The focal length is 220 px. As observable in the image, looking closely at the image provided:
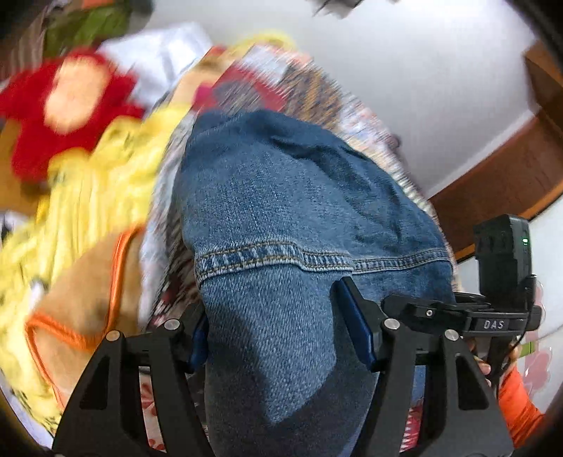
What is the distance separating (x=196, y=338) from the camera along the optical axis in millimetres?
71

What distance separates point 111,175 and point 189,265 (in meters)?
0.147

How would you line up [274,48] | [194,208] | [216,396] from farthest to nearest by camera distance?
1. [274,48]
2. [194,208]
3. [216,396]

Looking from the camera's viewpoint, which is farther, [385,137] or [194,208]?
[385,137]

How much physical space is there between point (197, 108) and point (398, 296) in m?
0.387

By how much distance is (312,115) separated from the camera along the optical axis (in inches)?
18.16

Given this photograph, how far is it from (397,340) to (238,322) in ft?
0.202

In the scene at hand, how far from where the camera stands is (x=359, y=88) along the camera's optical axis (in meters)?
1.196

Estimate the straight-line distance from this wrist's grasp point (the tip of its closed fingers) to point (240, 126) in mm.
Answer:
125

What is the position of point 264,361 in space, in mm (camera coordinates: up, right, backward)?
(-53, -7, -73)

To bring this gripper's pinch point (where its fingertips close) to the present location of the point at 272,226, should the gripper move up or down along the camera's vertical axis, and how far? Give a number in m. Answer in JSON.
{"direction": "up", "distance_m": 0.035}

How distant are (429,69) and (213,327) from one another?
1.749 meters

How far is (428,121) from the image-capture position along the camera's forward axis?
4.281 feet

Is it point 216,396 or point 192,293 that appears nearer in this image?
point 216,396

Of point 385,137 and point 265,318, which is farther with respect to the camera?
point 385,137

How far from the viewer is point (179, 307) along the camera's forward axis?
7.55 inches

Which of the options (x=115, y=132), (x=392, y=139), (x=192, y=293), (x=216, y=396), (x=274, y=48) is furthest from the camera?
(x=392, y=139)

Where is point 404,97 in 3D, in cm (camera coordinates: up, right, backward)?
(93.1, 88.9, -118.3)

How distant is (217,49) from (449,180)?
2.431 metres

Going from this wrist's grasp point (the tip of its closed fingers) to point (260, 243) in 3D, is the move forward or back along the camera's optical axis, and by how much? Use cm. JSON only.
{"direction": "back", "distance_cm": 3.5}

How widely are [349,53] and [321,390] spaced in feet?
4.961

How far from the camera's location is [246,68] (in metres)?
0.389

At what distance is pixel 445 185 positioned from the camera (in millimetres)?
1862

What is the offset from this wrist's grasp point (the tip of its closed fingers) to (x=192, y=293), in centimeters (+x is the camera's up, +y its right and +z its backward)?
(-3.5, -9.2, -7.1)

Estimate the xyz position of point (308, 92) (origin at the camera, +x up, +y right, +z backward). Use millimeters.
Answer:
(336, 66, -471)

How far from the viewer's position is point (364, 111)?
0.691m

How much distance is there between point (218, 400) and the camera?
0.068m
